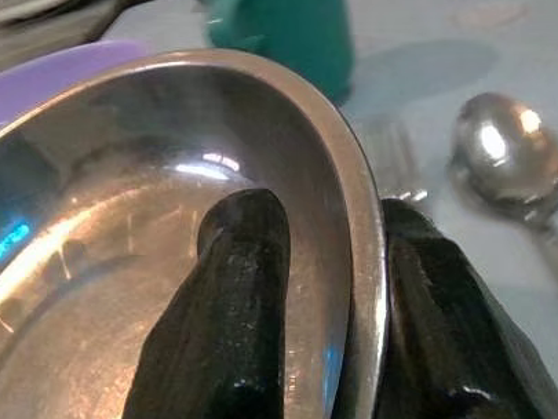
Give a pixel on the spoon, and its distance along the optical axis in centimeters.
<500, 156>, 21.0cm
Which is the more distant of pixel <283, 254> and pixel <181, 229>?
Pixel <181, 229>.
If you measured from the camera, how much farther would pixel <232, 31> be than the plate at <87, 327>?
9.9cm.
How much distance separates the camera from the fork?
25.5cm.
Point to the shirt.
No shirt in view.
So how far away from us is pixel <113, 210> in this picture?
17.3cm.
